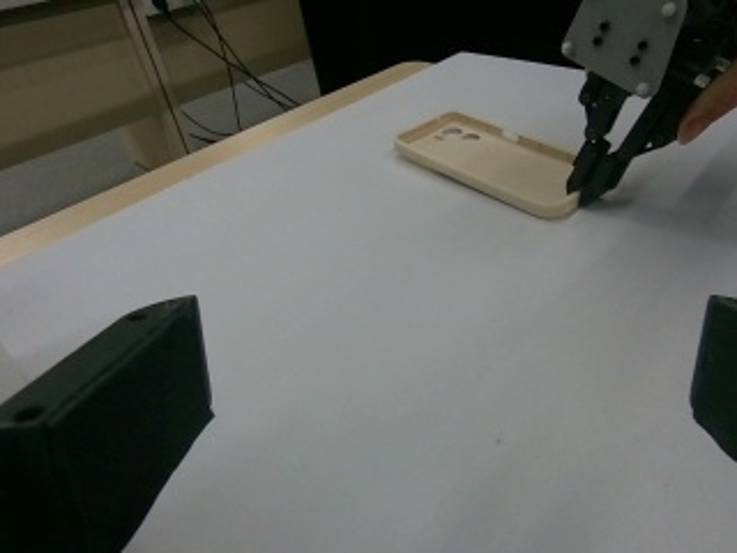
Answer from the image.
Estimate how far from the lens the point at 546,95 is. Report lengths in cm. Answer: 50.0 cm
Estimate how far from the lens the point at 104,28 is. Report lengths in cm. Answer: 149.6 cm
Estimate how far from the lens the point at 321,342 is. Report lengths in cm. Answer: 27.6 cm
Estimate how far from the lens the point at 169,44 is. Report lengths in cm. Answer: 160.3 cm
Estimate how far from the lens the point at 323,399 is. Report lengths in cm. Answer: 24.5 cm
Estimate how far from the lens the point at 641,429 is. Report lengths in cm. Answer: 20.7 cm
